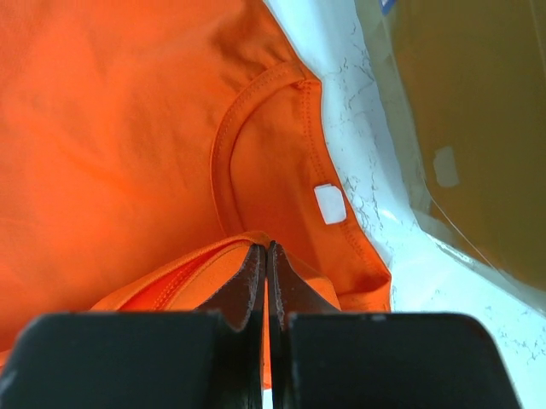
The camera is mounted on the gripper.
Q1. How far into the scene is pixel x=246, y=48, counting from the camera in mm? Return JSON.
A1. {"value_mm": 213}

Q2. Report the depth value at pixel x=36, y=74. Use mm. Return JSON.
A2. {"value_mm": 230}

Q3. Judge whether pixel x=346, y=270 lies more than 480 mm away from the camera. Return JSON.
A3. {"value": false}

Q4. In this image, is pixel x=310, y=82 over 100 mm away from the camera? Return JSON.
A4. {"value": true}

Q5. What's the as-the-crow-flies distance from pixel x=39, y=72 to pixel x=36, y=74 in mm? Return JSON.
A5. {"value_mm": 3}

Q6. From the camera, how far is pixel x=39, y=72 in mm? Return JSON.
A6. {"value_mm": 229}

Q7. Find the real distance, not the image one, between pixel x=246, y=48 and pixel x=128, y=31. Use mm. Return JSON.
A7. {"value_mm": 78}

